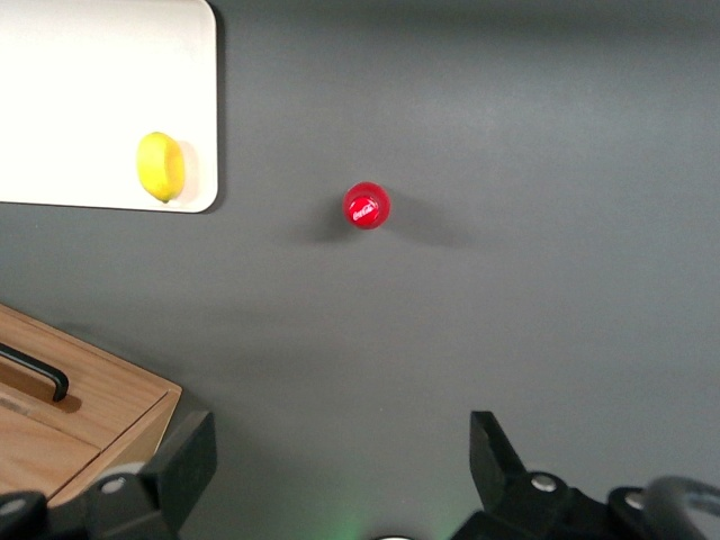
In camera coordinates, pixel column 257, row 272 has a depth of 59.2 centimetres.
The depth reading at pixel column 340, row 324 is 60.4 centimetres.
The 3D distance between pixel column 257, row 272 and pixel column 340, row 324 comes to 13.4 centimetres.
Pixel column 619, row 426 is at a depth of 62.8 centimetres.
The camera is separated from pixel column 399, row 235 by 57.8 centimetres.
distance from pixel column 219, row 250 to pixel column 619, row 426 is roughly 62.5 centimetres
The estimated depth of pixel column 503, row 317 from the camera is 59.8 centimetres.
